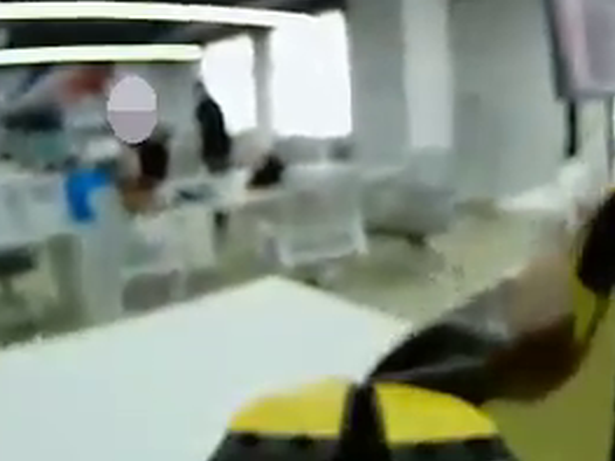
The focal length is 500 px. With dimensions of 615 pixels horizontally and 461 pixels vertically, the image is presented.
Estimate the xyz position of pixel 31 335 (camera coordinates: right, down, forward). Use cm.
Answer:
(-175.2, 70.4, 276.3)

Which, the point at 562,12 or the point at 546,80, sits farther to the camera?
the point at 546,80

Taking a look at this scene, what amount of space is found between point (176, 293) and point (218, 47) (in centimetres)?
542.5

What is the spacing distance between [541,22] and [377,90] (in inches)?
75.98

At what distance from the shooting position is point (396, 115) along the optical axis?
4.543 m

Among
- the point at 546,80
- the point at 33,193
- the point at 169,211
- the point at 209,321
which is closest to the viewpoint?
the point at 209,321

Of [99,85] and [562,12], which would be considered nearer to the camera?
[562,12]

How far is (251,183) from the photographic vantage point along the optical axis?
332.0 cm

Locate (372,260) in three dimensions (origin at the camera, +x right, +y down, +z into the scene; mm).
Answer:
(544, 257, 4149)

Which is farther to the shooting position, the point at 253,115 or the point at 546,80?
the point at 253,115

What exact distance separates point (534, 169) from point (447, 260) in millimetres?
1757

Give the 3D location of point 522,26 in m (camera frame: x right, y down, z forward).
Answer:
(2.273, -2.139, 4.615)

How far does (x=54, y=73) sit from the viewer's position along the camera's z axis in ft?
21.805

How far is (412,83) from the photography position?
4408 millimetres

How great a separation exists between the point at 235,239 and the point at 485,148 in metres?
3.304

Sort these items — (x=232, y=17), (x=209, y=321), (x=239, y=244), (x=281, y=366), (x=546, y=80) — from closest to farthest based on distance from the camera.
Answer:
(x=281, y=366) < (x=209, y=321) < (x=239, y=244) < (x=546, y=80) < (x=232, y=17)

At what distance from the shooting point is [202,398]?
880 millimetres

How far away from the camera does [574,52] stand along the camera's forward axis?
699 mm

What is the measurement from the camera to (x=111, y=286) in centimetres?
226.5

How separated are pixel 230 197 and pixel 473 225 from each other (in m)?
3.021

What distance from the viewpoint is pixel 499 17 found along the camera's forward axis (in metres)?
4.784

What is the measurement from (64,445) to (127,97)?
517.2 centimetres

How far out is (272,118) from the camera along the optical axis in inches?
272.23
